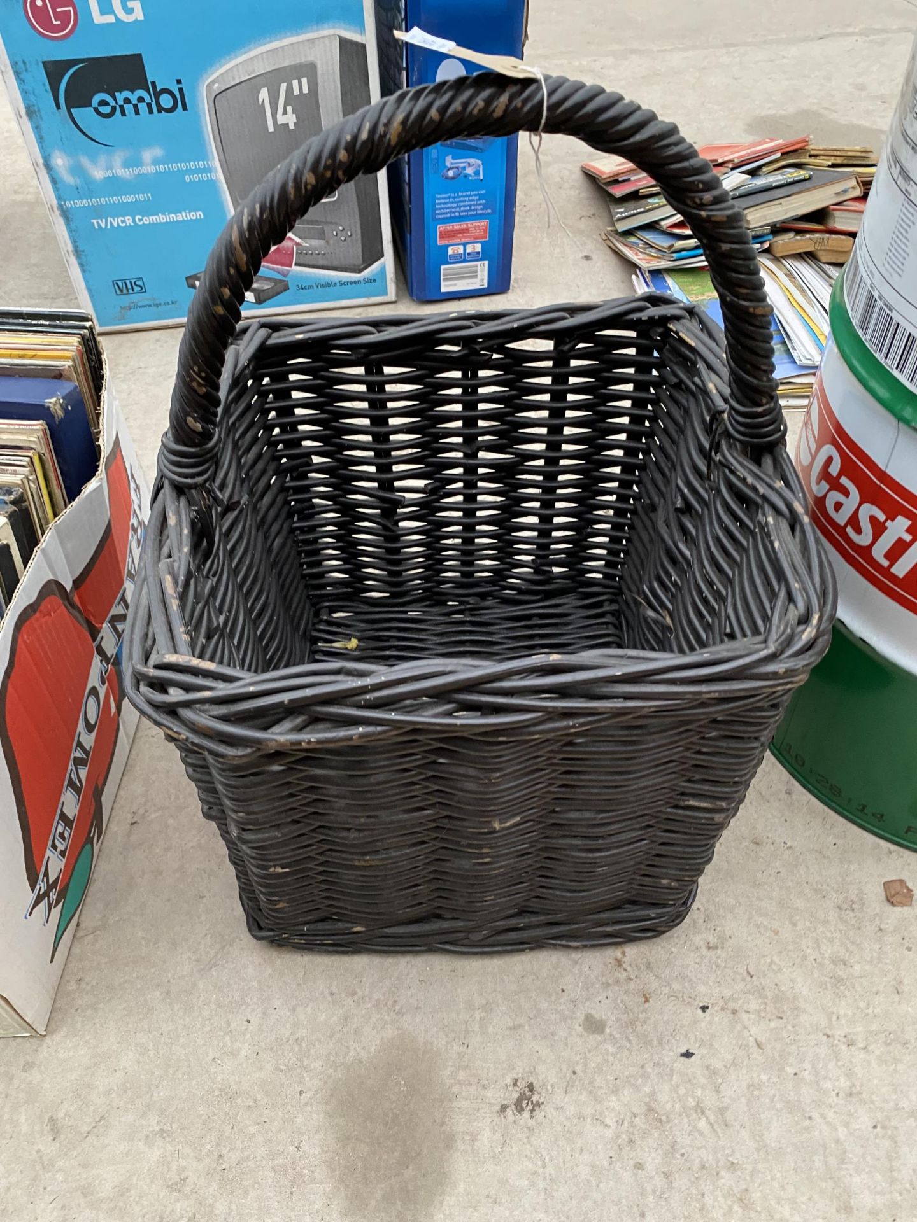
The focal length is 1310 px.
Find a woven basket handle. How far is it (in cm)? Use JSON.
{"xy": [474, 121], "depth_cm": 66.4}
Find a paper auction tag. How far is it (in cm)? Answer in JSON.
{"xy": [466, 54], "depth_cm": 64.3}
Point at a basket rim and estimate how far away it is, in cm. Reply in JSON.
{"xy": [491, 683], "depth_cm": 66.8}
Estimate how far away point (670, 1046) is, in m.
0.89
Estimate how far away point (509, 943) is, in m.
0.90
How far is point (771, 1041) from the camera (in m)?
0.89
